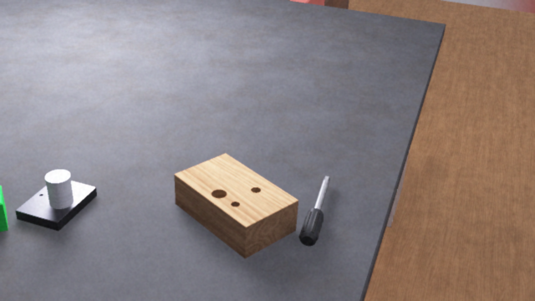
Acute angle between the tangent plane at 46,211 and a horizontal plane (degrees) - 0°
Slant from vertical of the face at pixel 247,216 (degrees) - 90°
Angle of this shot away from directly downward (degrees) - 59°
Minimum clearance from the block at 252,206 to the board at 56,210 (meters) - 0.097 meters
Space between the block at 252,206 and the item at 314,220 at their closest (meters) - 0.007 meters
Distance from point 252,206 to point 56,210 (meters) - 0.225 meters
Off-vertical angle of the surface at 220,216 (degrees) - 0°
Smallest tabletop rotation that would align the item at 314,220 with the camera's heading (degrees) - 13°
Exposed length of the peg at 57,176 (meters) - 0.036 meters
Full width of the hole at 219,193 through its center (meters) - 0.018 meters
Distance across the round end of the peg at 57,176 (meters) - 0.027 meters
